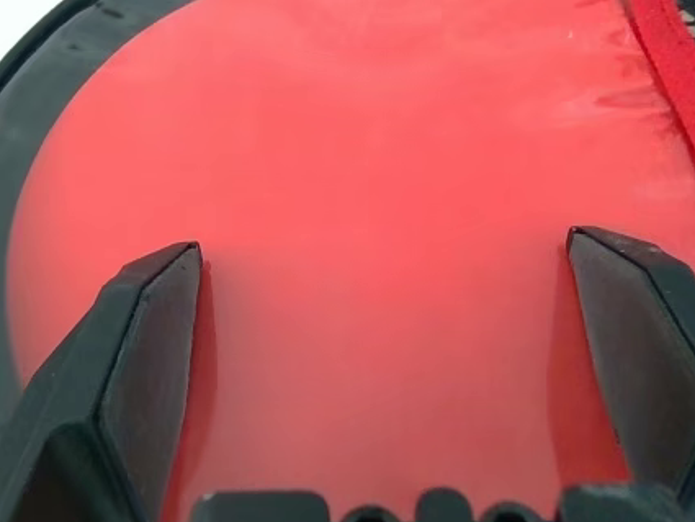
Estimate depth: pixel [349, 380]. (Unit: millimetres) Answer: 114mm
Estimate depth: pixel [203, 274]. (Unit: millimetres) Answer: 125mm
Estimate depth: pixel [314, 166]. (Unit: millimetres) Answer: 134mm
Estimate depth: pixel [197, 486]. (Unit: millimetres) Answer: 108mm
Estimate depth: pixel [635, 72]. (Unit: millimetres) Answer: 137mm
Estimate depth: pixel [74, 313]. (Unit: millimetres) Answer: 123mm
